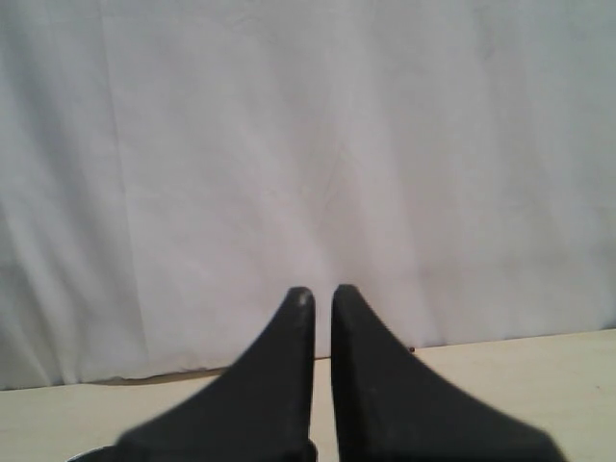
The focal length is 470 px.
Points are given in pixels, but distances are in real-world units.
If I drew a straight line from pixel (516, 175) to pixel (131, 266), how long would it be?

roughly 57.8 cm

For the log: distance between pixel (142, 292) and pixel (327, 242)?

roughly 29.6 cm

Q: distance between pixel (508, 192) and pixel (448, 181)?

roughly 8.4 cm

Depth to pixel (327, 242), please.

roughly 69.6 cm

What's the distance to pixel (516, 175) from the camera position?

roughly 65.8 cm

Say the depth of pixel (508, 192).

roughly 66.3 cm

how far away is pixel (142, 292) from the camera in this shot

roughly 73.4 cm

